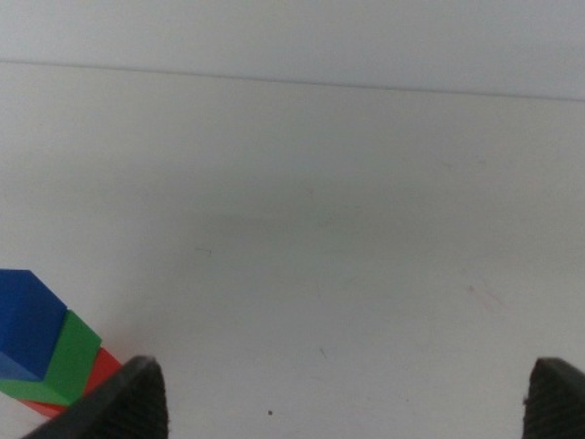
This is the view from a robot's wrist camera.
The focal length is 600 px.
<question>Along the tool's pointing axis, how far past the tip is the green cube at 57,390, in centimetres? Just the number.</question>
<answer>21.9</answer>
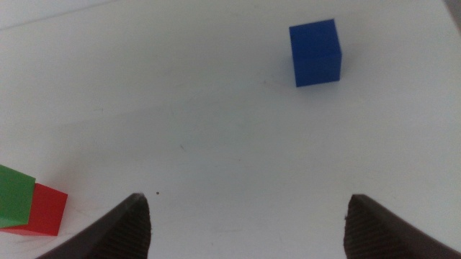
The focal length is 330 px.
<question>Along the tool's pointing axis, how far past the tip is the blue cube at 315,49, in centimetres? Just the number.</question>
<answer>26.9</answer>
